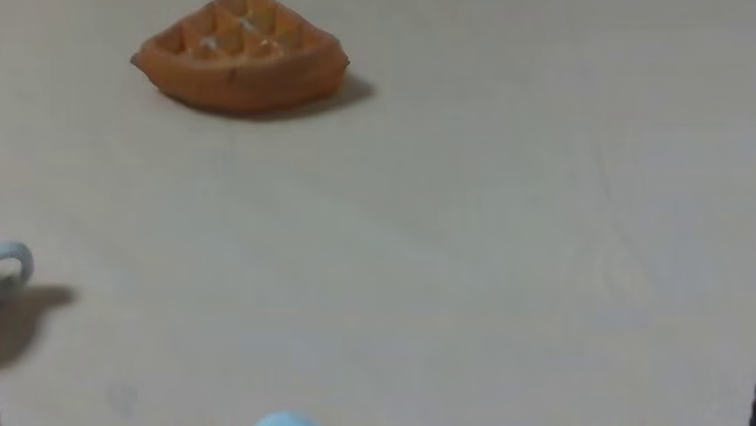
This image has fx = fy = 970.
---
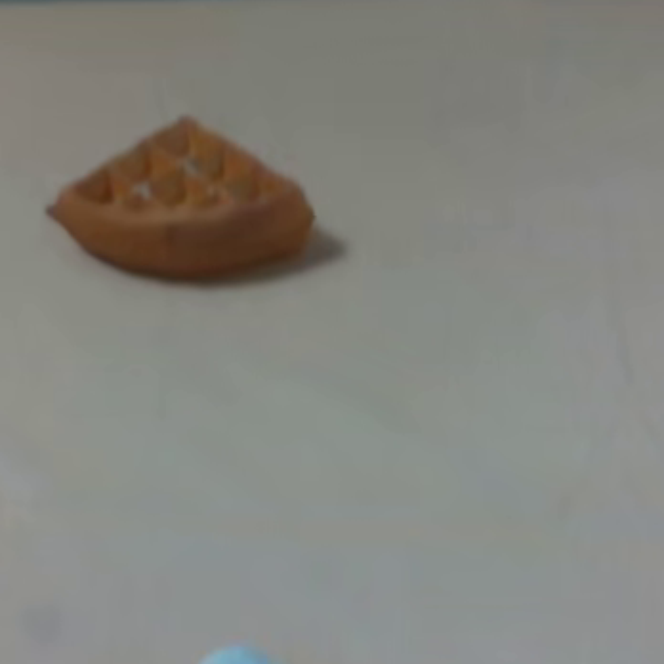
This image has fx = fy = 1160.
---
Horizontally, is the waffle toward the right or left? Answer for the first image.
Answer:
left
